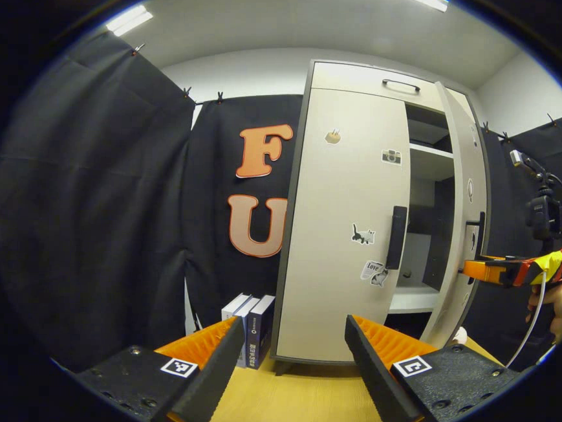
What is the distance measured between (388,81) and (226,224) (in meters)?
0.943

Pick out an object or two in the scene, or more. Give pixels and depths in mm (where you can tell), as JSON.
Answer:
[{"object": "dark vertical handle", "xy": [398, 238], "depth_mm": 359}, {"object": "beige shoe cabinet", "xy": [336, 176], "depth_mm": 424}, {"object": "wooden table", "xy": [297, 402]}]

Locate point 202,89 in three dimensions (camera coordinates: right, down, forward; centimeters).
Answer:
(-55.7, -94.1, 111.3)

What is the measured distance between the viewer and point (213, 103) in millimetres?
1078

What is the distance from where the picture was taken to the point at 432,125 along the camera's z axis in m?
0.481

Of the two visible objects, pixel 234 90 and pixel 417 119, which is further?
pixel 234 90

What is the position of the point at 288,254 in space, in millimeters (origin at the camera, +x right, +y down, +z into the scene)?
(16, 103, 429)

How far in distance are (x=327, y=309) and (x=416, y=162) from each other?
521mm

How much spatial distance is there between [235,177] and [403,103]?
2.647 ft

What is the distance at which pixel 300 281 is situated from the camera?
0.421 metres

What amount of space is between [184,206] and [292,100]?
0.867 metres

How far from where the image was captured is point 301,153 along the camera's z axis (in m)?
0.442

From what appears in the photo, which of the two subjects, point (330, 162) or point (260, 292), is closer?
point (330, 162)

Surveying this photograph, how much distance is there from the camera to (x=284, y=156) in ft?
3.125

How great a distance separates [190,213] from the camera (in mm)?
1005

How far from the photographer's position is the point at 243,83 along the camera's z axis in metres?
1.082

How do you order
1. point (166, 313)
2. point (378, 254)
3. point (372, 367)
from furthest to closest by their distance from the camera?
point (166, 313) → point (378, 254) → point (372, 367)

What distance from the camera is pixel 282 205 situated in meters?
0.924
